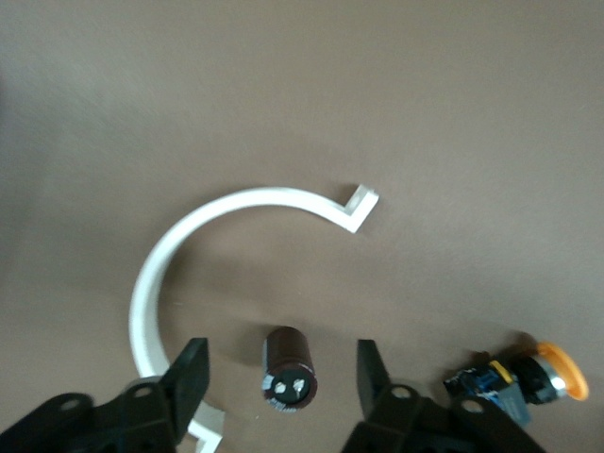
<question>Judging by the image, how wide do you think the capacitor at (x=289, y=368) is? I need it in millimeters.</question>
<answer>approximately 28 millimeters</answer>
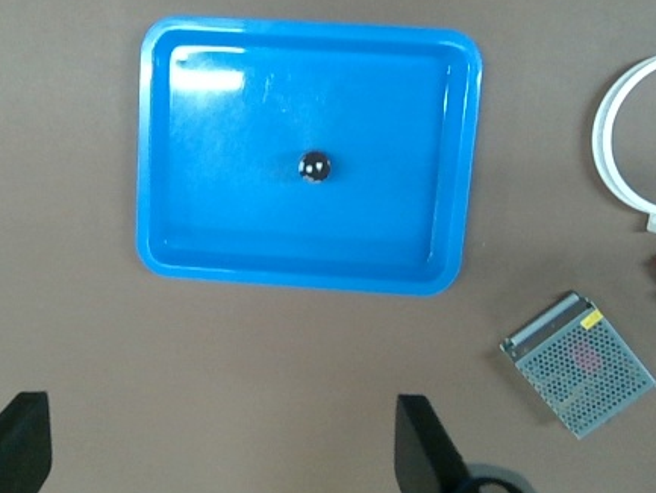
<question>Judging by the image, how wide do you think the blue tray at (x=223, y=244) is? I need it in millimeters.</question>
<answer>approximately 336 millimeters</answer>
